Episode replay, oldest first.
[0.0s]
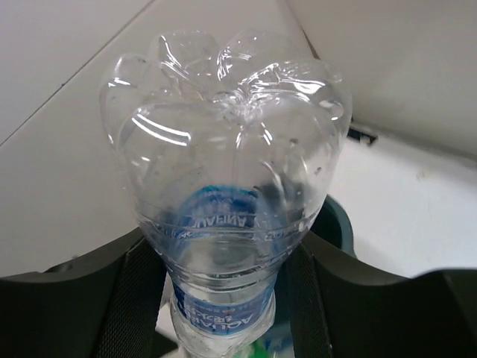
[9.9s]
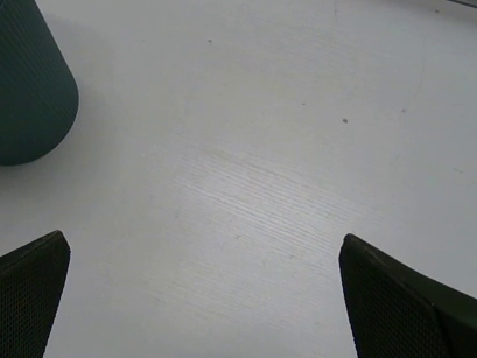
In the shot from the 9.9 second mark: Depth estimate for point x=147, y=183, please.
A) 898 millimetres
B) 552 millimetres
B
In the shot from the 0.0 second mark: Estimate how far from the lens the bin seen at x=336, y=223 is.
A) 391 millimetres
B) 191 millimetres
A
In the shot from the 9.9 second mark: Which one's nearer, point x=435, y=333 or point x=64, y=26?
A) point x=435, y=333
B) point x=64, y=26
A
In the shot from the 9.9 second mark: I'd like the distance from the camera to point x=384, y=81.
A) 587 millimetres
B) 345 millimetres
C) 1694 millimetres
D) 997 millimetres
A
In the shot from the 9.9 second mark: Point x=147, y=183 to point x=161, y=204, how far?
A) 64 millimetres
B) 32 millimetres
B
